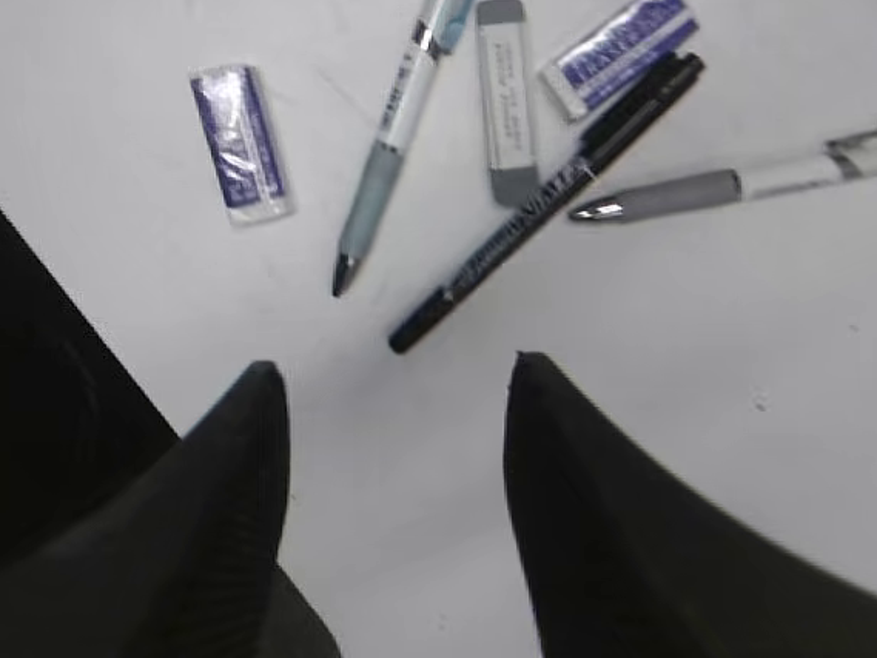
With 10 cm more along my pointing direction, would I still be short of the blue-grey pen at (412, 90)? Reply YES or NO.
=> YES
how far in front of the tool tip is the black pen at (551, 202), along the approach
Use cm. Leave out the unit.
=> 13.2
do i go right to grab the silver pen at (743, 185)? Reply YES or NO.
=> YES
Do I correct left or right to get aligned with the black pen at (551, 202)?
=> right
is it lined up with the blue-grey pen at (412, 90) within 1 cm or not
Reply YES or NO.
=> NO
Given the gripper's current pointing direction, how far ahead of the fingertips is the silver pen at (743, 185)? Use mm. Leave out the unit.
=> 134
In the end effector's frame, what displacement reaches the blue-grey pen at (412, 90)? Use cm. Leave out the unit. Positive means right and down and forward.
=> 0.7, -2.2, 14.6
